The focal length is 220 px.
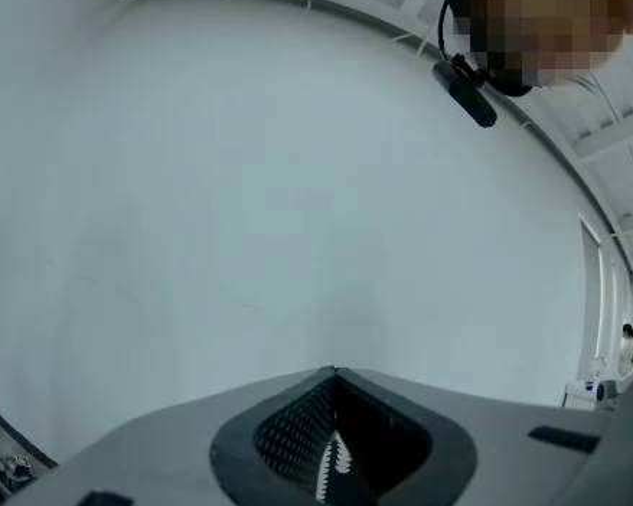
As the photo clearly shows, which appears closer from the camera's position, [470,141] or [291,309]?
[291,309]

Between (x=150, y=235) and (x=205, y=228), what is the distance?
0.182 metres

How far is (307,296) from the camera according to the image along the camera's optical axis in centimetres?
65.7

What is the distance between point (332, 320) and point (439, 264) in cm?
47.1

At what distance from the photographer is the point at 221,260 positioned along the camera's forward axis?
63.0 centimetres

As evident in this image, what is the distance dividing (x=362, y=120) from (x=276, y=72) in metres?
0.445

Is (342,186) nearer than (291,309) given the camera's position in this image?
No

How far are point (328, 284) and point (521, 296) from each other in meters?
1.034

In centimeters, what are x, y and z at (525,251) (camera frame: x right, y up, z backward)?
(114.9, 1.5, -89.4)

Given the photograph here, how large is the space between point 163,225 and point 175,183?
0.476 ft

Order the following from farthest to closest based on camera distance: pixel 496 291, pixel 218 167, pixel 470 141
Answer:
pixel 470 141, pixel 496 291, pixel 218 167

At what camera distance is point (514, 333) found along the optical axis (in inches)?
30.90

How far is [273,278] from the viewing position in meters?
0.649

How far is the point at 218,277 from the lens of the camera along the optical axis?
62.0cm

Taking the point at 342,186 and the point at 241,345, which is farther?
the point at 342,186

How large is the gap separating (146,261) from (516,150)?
6.853 ft

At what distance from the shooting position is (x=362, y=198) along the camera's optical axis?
757 mm

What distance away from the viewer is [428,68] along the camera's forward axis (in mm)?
1034

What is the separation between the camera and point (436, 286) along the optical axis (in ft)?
2.445

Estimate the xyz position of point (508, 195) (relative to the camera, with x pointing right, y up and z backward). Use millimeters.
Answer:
(1070, 336, -940)

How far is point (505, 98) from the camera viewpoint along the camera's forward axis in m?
1.119

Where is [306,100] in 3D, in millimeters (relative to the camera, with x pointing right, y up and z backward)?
(-51, 635, -799)

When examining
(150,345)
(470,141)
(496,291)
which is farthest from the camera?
(470,141)
